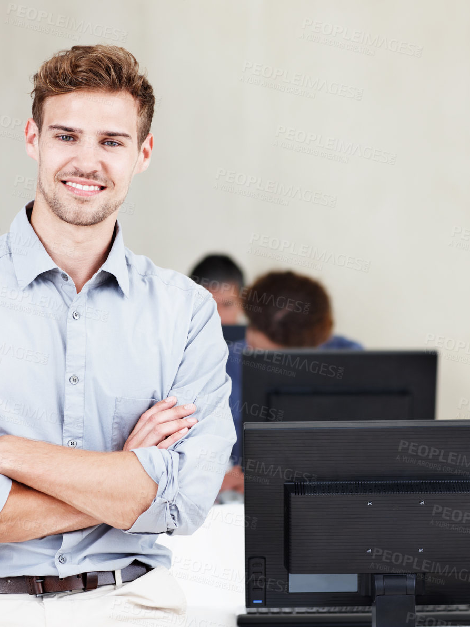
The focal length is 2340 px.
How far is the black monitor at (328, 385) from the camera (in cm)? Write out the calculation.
Edges: (241, 388), (436, 384)
Actual size ≈ 38.2 cm
Size in pixels = √((436 - 241)² + (388 - 384)²) = 195 px
Depth = focal length · actual size / size in pixels = 2340 · 38.2 / 195 = 458.4 cm
